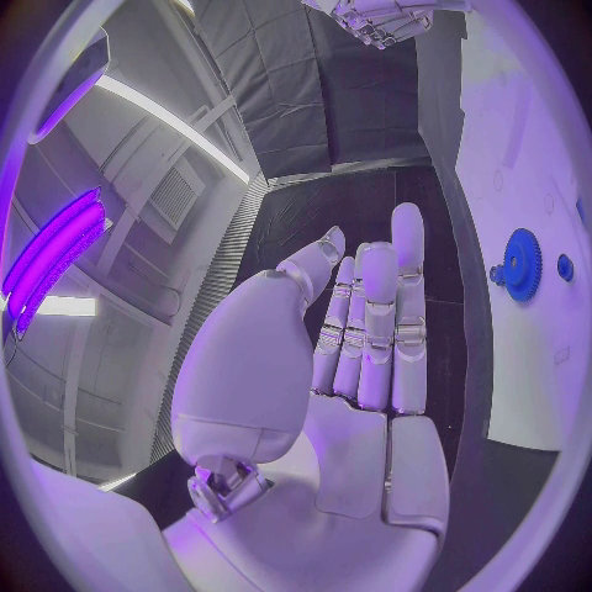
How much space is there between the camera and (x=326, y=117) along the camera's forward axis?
0.880 m

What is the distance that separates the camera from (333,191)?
1068mm

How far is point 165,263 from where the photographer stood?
144.9 cm

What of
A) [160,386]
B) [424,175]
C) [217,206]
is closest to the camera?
[424,175]

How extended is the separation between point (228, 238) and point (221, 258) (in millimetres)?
179

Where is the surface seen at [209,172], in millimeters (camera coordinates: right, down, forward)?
(-1228, -1365, 1852)

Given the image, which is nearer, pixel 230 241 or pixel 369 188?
pixel 369 188

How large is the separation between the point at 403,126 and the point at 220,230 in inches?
68.67

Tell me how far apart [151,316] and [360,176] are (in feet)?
6.570

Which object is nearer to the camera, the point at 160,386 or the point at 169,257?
the point at 160,386

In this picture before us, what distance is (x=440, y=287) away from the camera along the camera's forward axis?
0.593m

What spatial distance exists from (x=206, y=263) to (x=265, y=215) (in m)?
0.679

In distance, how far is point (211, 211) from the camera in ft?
5.608

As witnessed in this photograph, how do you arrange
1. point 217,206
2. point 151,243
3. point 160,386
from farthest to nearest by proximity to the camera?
point 217,206, point 151,243, point 160,386

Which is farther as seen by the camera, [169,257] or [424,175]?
[169,257]

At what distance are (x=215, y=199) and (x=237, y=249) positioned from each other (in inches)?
39.52

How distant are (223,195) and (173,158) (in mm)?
710

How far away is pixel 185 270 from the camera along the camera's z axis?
1.425 meters

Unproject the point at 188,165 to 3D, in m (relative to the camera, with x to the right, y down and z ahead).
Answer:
(-1.363, -1.290, 1.551)

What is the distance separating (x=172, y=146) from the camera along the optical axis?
1.153 m

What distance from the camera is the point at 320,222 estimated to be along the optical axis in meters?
1.006

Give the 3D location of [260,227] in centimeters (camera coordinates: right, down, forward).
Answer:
(-29.9, -43.6, 124.8)

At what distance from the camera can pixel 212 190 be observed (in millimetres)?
1880
